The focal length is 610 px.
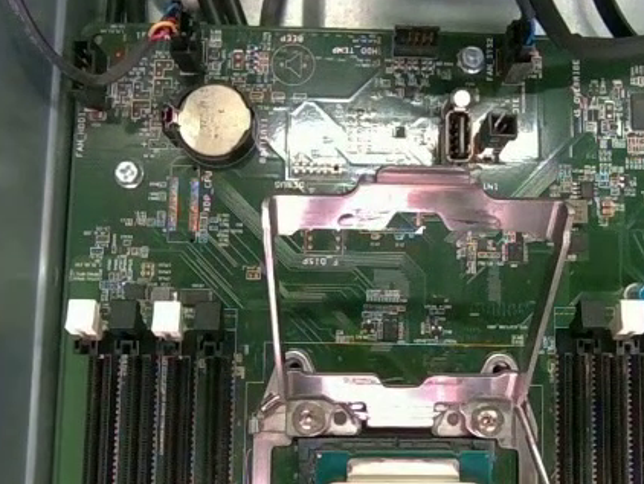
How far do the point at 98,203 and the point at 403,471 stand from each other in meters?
0.11

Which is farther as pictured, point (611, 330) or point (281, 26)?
point (281, 26)

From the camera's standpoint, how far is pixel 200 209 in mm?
170

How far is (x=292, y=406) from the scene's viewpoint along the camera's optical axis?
154mm

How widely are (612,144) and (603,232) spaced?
0.03 m

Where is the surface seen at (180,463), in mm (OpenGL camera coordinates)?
(-37, -58, -157)

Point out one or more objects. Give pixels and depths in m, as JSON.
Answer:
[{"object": "cpu cover", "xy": [417, 197], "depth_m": 0.165}]

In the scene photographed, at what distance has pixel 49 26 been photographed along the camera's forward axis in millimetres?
167

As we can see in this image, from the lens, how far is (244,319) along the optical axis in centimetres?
16.4

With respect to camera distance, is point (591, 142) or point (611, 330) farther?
point (591, 142)

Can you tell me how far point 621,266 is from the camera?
0.16m

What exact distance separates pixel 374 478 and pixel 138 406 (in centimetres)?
6.4

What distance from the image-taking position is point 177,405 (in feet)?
0.52

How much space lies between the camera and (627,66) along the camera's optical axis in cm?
17.2

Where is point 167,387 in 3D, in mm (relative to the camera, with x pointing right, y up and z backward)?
(-40, -38, -159)

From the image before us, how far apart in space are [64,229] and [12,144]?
2.8 cm

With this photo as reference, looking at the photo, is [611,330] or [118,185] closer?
[611,330]

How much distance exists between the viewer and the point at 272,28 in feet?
0.58
